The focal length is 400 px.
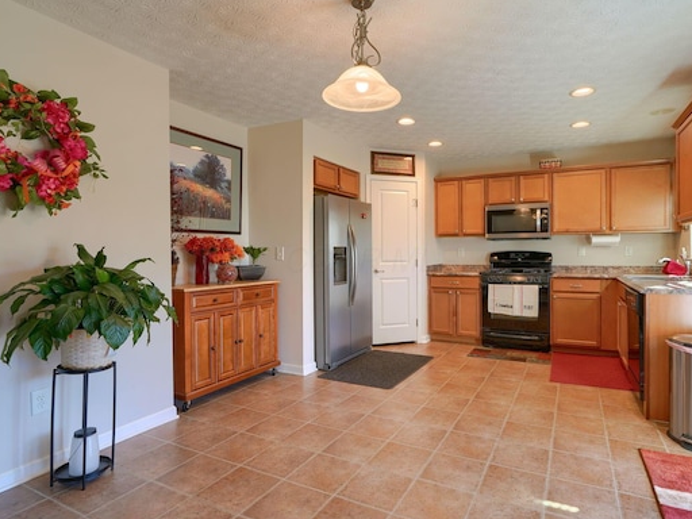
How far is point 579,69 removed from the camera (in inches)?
105

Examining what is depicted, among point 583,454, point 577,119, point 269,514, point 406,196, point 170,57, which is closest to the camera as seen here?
point 269,514

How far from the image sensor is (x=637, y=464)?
2.09 m

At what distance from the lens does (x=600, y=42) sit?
2321 millimetres

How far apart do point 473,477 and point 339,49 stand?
2580mm

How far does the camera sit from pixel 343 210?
419cm

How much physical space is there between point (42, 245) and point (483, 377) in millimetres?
3413

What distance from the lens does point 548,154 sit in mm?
4955

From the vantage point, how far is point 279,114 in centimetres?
370

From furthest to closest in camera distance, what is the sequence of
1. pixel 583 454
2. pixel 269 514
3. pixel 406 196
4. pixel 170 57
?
pixel 406 196 → pixel 170 57 → pixel 583 454 → pixel 269 514

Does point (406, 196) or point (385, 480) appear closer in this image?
point (385, 480)

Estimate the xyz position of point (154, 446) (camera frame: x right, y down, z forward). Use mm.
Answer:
(-1144, 1129, 2511)

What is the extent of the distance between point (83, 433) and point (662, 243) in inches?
220

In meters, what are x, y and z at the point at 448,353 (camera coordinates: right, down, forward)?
(1.18, 1.08, 4.57)

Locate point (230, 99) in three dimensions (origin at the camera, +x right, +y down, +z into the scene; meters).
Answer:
(-0.94, -1.32, 3.38)

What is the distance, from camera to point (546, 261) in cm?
486

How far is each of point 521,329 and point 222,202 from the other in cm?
355

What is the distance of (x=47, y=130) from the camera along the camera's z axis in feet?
7.14

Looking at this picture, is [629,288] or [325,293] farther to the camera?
[325,293]

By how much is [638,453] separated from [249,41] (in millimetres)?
3317

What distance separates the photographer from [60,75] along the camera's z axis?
7.67 ft

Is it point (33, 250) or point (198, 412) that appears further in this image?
point (198, 412)

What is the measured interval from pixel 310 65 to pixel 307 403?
246 centimetres
